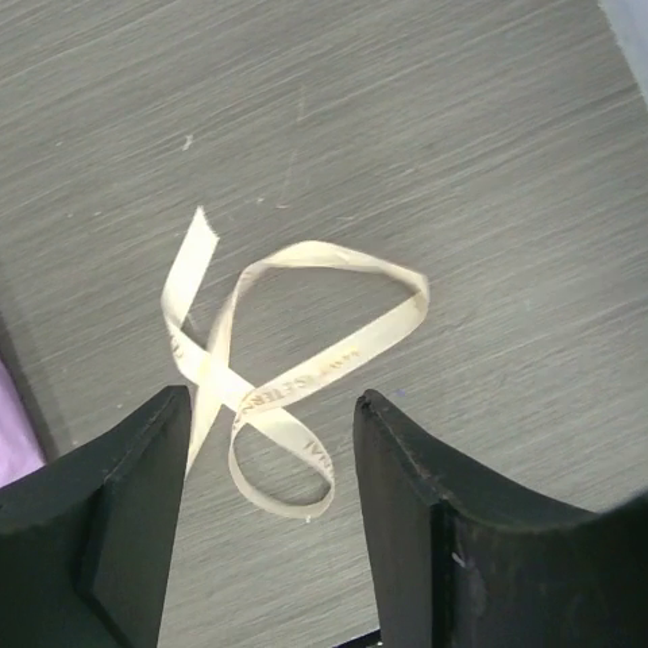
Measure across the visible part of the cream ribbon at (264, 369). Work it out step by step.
Actual size ~ 17.1 cm
Opposite edges: (228, 452), (320, 242)
Apparent size = sqrt((320 - 228)**2 + (452 - 242)**2) = 229 px
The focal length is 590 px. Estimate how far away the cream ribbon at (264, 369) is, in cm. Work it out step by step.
Distance from the camera = focal length * actual size / apparent size = 590 * 17.1 / 229 = 44.1 cm
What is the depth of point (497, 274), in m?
0.433
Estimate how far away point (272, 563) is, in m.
0.434
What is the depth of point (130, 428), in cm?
11.3
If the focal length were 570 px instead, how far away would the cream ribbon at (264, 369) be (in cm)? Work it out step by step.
Distance from the camera = focal length * actual size / apparent size = 570 * 17.1 / 229 = 42.6 cm
